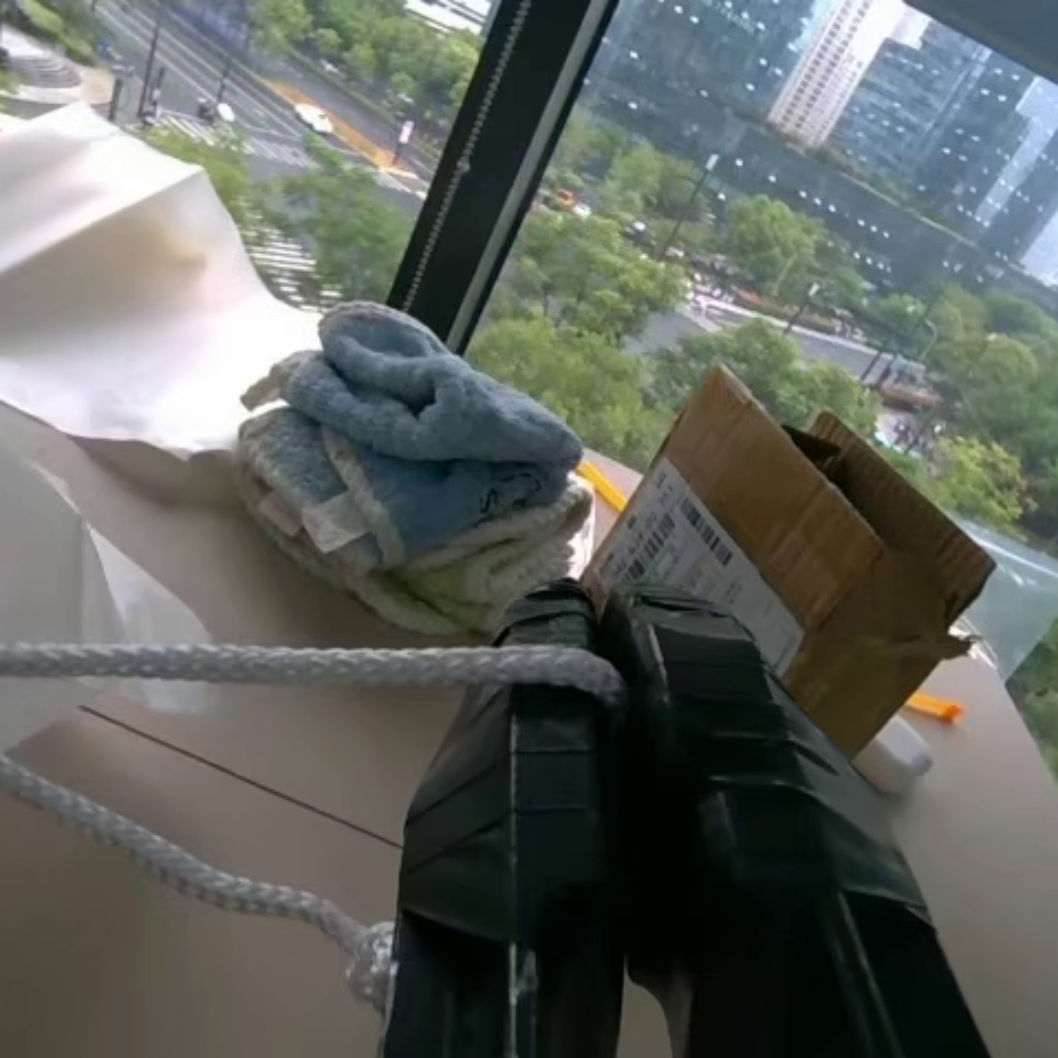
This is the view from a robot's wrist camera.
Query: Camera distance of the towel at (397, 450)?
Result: 324 millimeters
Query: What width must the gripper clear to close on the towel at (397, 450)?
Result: 91 millimeters
